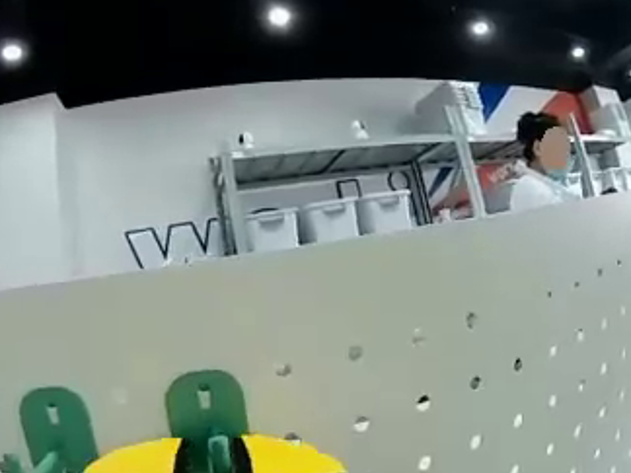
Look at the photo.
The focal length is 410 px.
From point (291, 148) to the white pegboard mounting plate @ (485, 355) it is 2.06 m.
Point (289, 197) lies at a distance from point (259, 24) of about 1.28 m.
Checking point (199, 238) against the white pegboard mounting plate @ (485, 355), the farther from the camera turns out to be point (199, 238).
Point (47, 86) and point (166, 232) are 1.44 m apart.
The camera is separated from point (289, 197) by 2.71 m.
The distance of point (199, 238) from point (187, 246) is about 0.09 m.
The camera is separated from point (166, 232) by 2.43 m.
